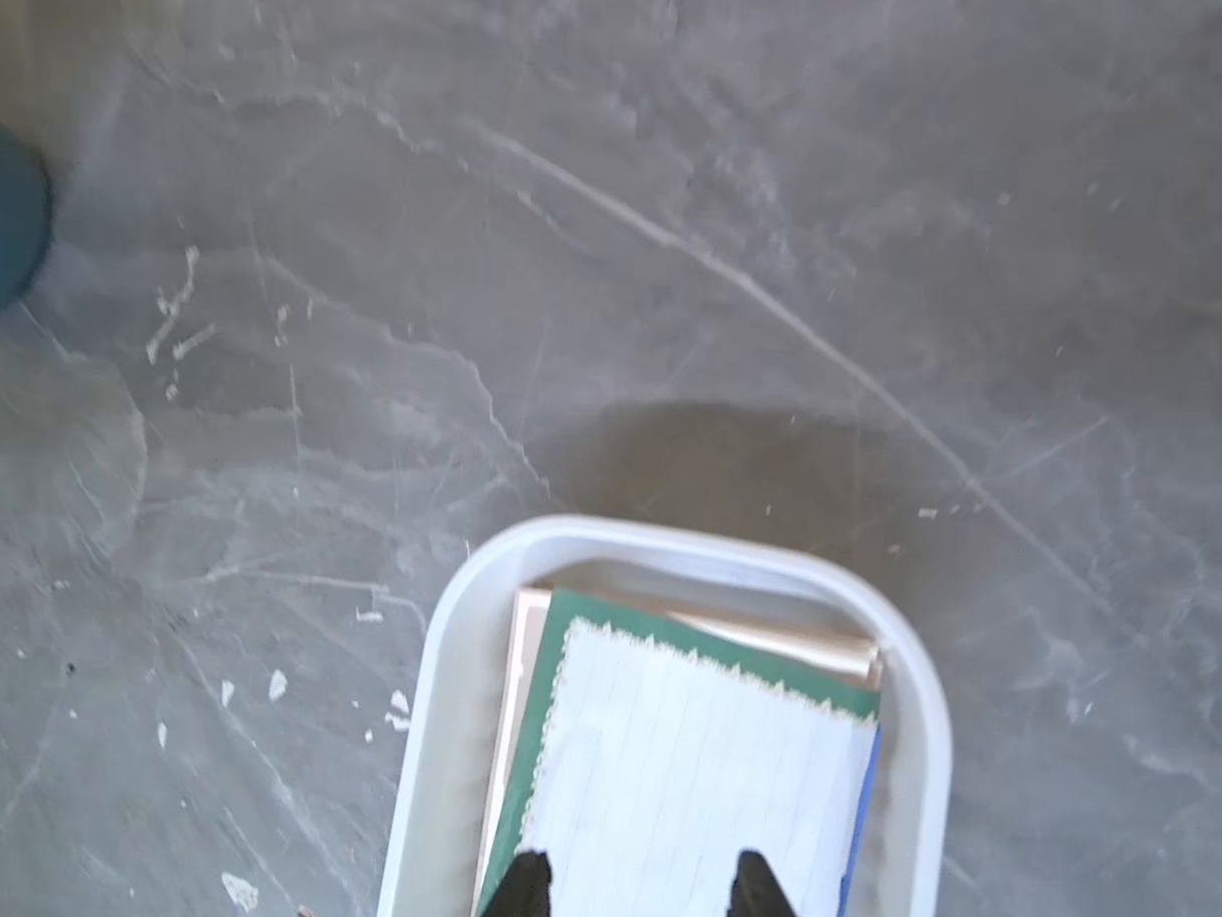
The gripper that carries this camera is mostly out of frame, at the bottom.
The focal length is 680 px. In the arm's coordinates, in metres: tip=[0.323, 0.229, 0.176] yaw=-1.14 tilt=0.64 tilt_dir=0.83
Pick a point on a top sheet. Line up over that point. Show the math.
Top sheet: pixel (693, 785)
Going straight down, the gripper lands at: (732, 728)
Error right in the picture ≈ -0.012 m
Error up in the picture ≈ -0.017 m
Picture right, in the arm's axes = (cos(yaw), sin(yaw)) = (cos(-1.14), sin(-1.14)) = (0.418, -0.909)
Picture up, in the arm's axes = (-sin(yaw), cos(yaw)) = (0.909, 0.418)
Move = error right · picture right + error up · picture up = -0.012 · (0.418, -0.909) + (-0.017) · (0.909, 0.418) = (-0.020, 0.004) m
New position = tip + move = (0.323, 0.229) + (-0.020, 0.004) = (0.303, 0.233) m
Length of the move = √((-0.020)² + 0.004²) = 0.02040 m
Already lined up (within 0.02 m)? 0.02040 ≥ 0.02, so no
